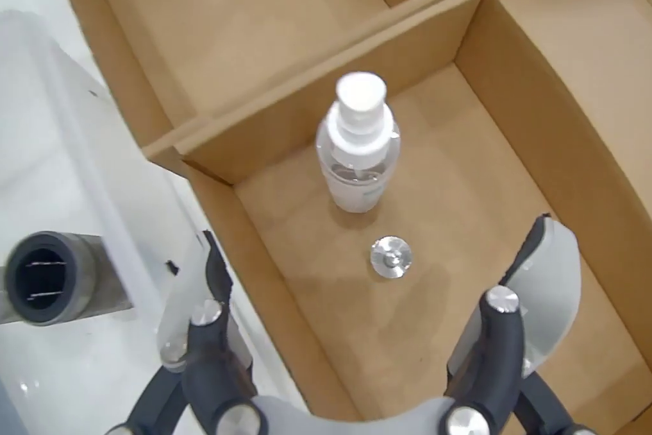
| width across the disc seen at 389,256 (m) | 0.03 |
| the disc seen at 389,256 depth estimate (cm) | 22 |
